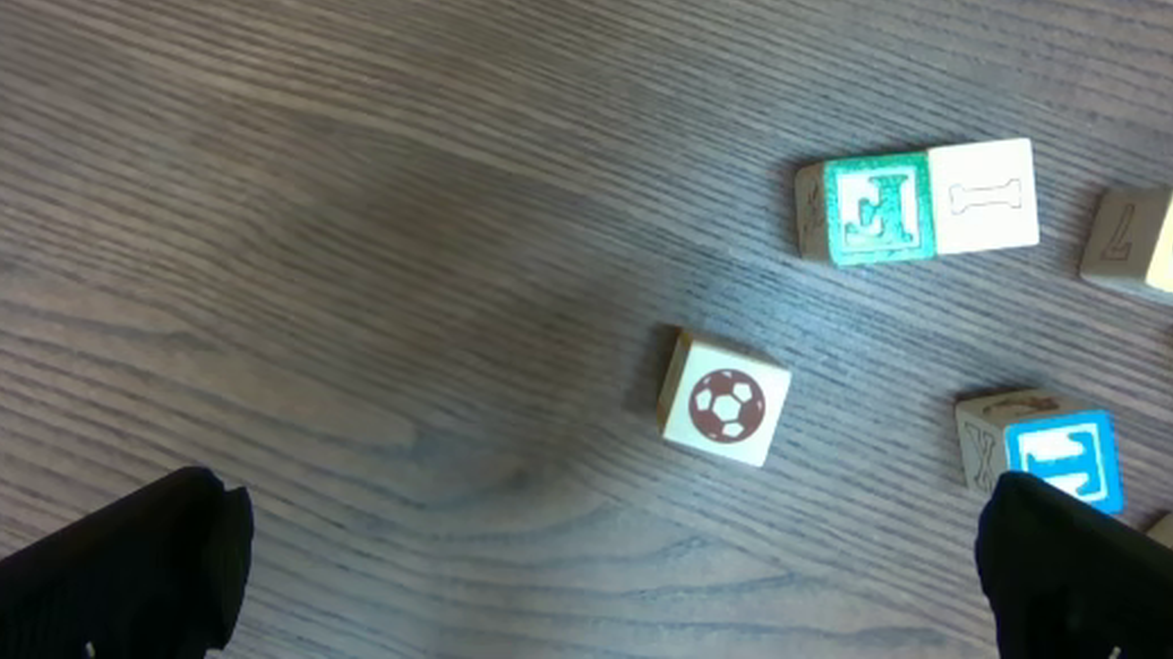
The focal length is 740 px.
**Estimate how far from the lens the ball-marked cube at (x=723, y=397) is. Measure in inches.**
Roughly 8.3 inches from the viewpoint.

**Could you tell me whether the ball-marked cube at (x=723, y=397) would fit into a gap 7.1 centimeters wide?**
Yes

